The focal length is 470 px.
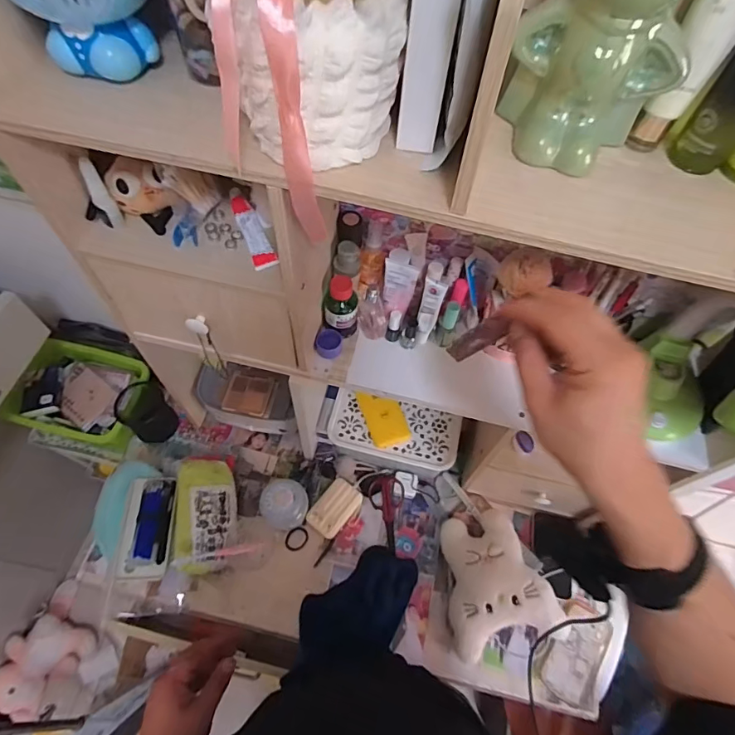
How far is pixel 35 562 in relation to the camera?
1.070 metres

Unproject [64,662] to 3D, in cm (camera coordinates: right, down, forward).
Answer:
(-70.3, 68.3, 108.5)

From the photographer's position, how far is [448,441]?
31.62 inches

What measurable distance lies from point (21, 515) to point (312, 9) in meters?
1.145

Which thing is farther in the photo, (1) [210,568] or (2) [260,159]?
(1) [210,568]

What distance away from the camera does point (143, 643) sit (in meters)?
1.146

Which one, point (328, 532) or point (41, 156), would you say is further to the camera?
point (328, 532)

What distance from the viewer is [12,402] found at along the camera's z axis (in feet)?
2.814

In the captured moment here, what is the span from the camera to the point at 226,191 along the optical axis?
53.1 centimetres

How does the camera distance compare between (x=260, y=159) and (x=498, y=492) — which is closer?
(x=260, y=159)

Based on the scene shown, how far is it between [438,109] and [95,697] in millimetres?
1382

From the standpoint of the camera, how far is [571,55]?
0.330 meters

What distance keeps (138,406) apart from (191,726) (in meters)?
0.558

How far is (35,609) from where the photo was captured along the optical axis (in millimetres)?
1094

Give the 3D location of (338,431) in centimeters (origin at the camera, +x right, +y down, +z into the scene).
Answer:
(-4.9, 11.1, 80.9)

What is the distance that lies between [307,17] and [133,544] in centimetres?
71.2

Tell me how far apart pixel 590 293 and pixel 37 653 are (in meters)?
1.357

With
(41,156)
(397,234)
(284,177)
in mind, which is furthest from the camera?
(397,234)

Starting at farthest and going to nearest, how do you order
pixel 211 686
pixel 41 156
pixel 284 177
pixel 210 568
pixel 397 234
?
pixel 210 568
pixel 397 234
pixel 211 686
pixel 41 156
pixel 284 177

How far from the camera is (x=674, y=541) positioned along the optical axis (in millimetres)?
309

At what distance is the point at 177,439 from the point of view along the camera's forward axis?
0.871m

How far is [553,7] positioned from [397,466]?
69.2cm

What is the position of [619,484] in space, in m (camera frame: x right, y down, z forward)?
(0.164, 0.077, 0.306)
